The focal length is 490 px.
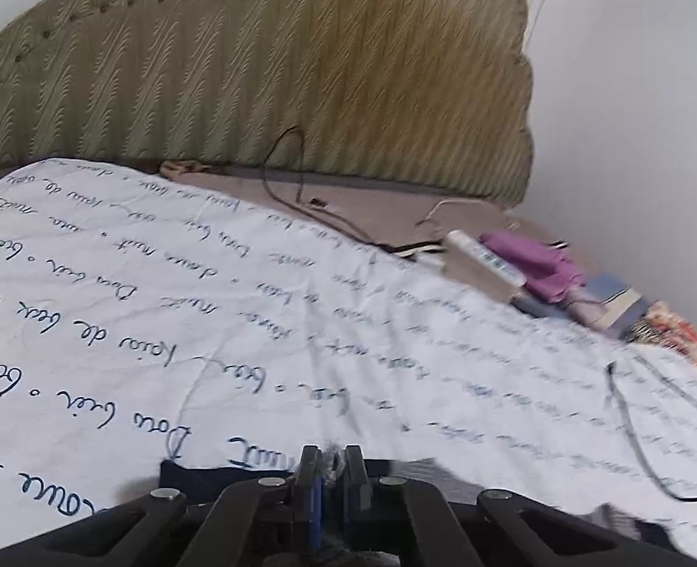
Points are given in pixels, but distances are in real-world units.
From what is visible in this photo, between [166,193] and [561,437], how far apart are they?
0.463 meters

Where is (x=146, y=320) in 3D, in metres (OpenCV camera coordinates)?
(-0.139, 0.023, 0.313)

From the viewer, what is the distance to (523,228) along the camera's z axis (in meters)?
1.526

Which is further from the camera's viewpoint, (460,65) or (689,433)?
(460,65)

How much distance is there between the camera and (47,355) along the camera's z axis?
0.243 meters

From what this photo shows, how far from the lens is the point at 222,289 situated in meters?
0.394

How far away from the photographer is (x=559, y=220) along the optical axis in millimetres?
2081

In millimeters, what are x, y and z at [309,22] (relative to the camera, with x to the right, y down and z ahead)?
(-68, -496, 820)

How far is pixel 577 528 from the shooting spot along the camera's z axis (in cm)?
7.4

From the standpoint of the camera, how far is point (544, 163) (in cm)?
209.1

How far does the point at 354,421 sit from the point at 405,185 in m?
1.116

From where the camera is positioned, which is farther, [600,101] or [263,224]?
[600,101]

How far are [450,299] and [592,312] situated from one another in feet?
1.647

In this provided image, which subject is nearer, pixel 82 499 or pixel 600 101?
pixel 82 499

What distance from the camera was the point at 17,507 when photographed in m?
0.154

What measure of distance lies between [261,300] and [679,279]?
2.013 metres

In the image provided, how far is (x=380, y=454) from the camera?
281 millimetres

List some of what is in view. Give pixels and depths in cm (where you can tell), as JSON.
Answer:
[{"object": "navy cloth", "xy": [190, 478], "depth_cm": 20.9}, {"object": "grey knit", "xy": [334, 460]}]
